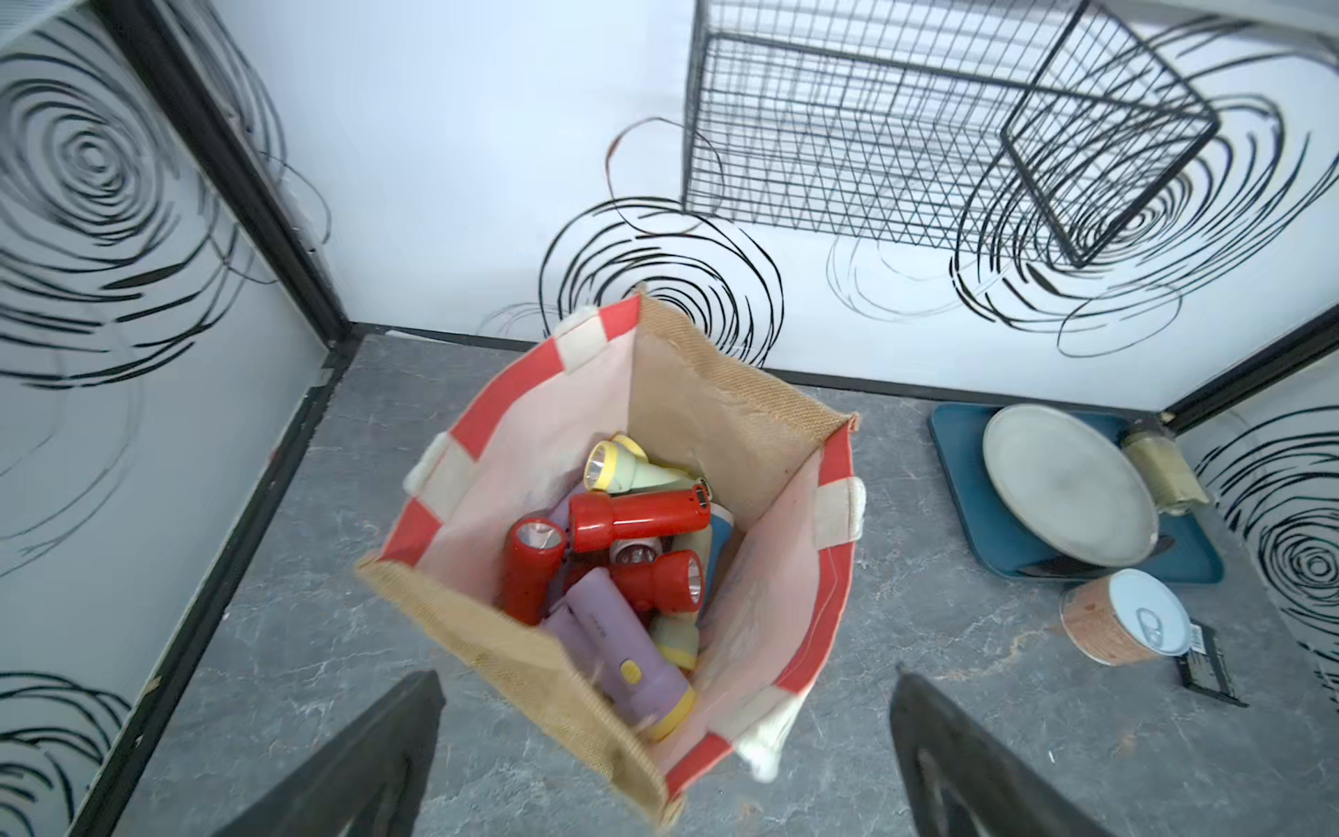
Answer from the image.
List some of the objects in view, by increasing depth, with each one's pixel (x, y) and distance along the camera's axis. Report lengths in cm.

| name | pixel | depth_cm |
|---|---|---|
| purple flashlight | [659, 697] | 34.4 |
| open fabric storage bag | [768, 452] | 35.8 |
| red flashlight | [534, 551] | 36.6 |
| red flashlight | [671, 583] | 37.4 |
| red flashlight | [598, 519] | 38.3 |
| pale green flashlight | [611, 468] | 40.3 |
| black wire basket | [911, 121] | 41.6 |
| cylindrical can | [1126, 616] | 44.7 |
| small black device | [1202, 669] | 47.7 |
| blue plastic tray | [998, 539] | 53.8 |
| white plate | [1070, 485] | 57.5 |

